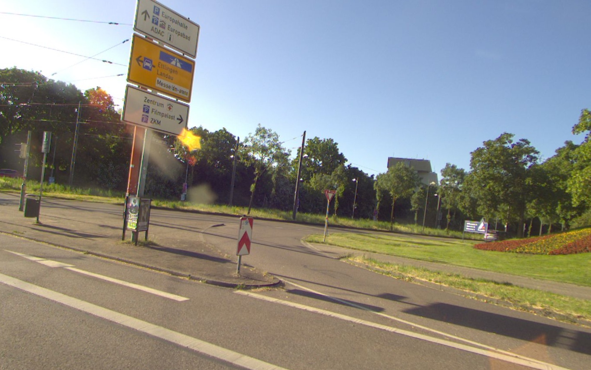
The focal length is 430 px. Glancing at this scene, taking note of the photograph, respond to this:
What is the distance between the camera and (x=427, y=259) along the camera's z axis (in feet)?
70.9

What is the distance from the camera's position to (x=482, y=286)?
13286 mm

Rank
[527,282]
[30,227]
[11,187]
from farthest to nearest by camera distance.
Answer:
1. [11,187]
2. [527,282]
3. [30,227]

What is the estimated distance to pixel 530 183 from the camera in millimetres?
34045

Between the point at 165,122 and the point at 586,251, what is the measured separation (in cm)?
2247

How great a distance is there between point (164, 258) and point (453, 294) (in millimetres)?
7276

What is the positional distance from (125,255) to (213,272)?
233 centimetres

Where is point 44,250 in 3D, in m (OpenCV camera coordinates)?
(-5.71, 1.44, 9.18)

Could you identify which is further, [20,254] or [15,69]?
[15,69]

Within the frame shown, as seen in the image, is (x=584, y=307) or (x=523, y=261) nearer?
(x=584, y=307)

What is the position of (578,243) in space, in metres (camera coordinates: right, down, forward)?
(15.48, 3.13, 25.32)

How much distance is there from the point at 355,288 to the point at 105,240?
7.14 m

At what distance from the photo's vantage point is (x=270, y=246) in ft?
58.0

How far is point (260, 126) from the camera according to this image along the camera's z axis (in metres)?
38.4

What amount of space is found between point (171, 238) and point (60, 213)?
9.23 metres

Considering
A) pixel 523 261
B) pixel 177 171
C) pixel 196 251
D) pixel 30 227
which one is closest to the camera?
pixel 196 251

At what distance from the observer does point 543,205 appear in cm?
3991

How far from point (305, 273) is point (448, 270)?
9.50 metres

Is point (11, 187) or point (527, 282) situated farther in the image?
point (11, 187)

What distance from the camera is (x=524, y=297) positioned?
11.3 m

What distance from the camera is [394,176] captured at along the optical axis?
49.1 m

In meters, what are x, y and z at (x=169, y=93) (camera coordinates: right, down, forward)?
(-3.56, -2.45, 11.82)

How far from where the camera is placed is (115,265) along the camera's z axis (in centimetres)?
870
